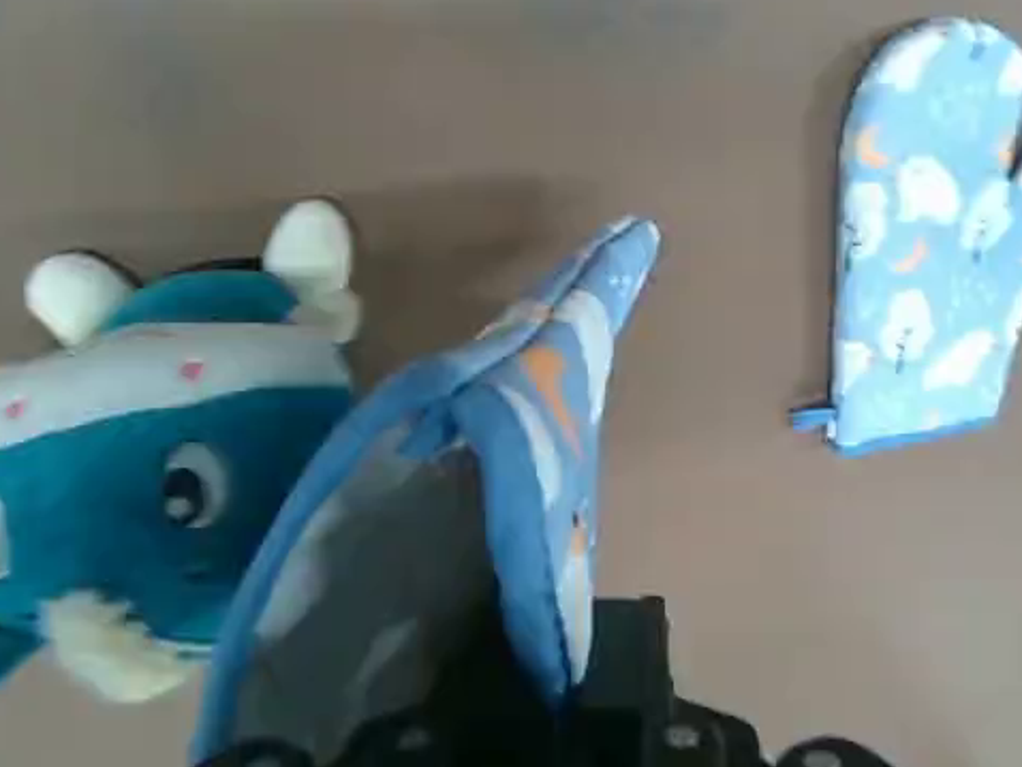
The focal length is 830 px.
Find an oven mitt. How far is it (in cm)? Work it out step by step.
Position in the image: (952, 223)
Edges: (847, 451), (1010, 39)
Size in pixels = √((1010 − 847)² + (451 − 39)²) = 443 px
Real size ≈ 25.5 cm
Depth = focal length × real size ÷ size in pixels = 830 × 25.5 ÷ 443 = 47.8 cm
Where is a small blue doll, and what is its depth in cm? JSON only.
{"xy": [120, 468], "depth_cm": 24.2}
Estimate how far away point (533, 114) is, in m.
0.395
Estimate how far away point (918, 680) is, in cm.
71.9
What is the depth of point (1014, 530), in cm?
65.9
